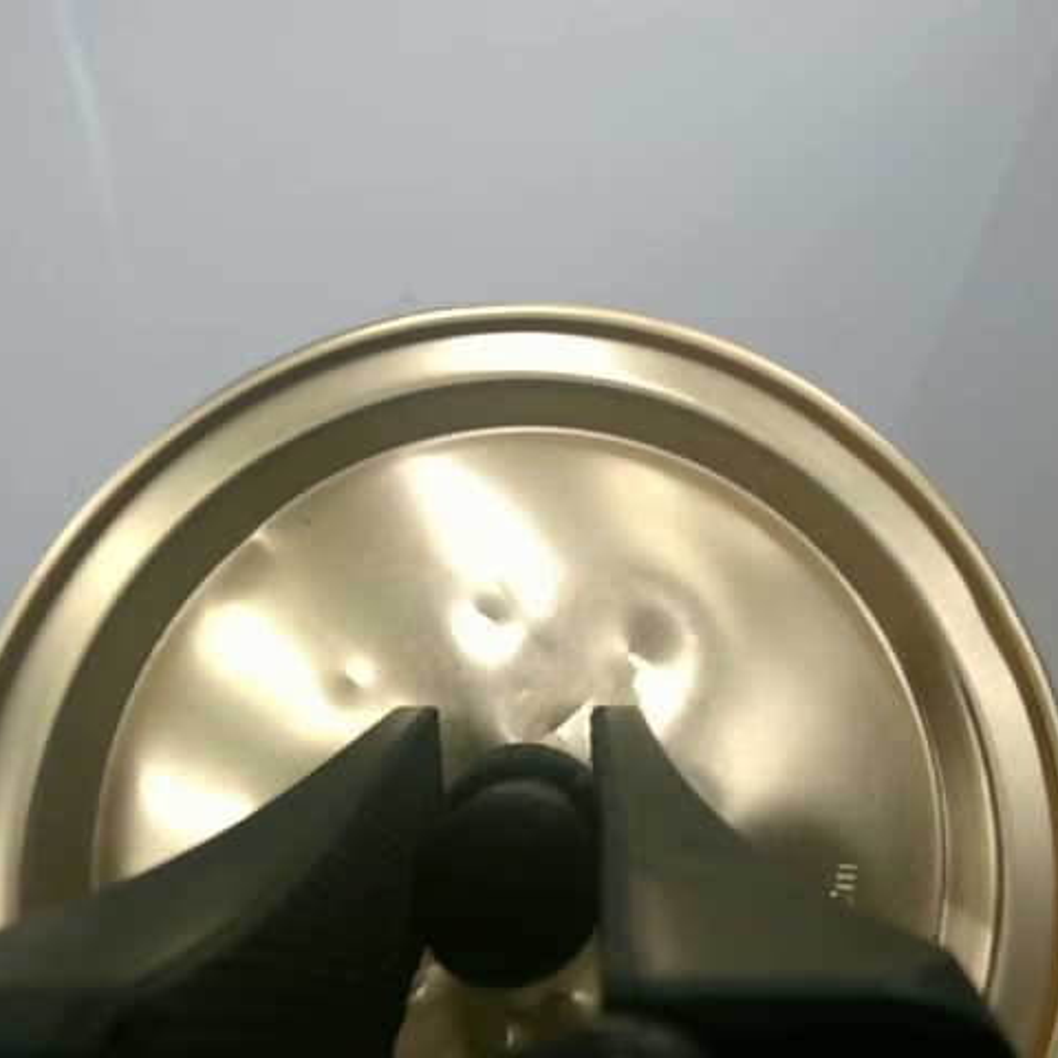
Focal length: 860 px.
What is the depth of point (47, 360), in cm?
36.2
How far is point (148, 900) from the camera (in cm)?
6.5
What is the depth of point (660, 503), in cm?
14.3
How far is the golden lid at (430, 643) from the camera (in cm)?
13.0
